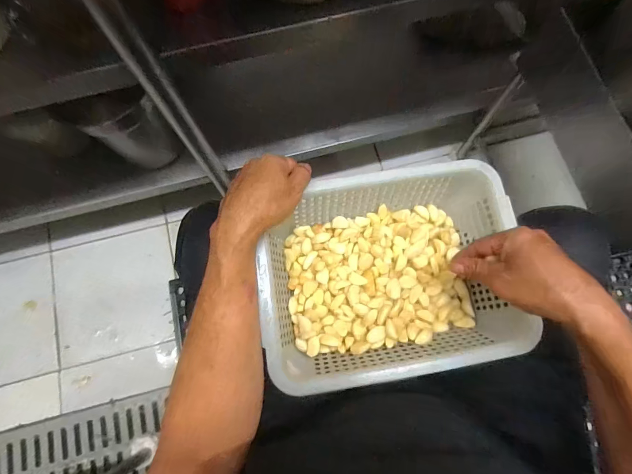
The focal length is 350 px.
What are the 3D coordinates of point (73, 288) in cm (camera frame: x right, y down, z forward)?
(-62.1, 13.1, 89.1)

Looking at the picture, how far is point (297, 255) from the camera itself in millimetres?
477

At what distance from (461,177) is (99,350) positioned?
0.905m

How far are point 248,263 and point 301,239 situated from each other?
135mm

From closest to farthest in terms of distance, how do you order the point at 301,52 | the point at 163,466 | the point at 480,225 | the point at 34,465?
the point at 163,466 → the point at 480,225 → the point at 301,52 → the point at 34,465

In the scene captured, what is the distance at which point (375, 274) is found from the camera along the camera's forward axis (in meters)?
0.464

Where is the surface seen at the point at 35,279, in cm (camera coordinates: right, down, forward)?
(-72.7, 11.1, 90.4)

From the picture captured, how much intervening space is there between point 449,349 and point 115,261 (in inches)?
33.09

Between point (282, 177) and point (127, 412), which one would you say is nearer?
point (282, 177)

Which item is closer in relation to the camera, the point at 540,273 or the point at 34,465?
the point at 540,273

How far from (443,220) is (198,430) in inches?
15.71

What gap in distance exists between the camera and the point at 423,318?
0.458 m

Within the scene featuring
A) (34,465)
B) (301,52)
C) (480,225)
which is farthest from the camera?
(34,465)

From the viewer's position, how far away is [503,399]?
377mm

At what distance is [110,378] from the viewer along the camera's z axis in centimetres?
87.0

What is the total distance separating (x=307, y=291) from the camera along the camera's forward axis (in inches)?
18.37

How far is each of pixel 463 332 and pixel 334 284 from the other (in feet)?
0.578

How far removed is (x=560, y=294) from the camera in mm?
299

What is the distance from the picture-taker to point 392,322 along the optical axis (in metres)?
0.447

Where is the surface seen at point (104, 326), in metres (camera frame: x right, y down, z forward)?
(-0.534, 0.226, 0.880)

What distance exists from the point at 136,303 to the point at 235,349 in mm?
680

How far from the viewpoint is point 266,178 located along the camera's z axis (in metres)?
0.374

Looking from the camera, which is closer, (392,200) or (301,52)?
(392,200)
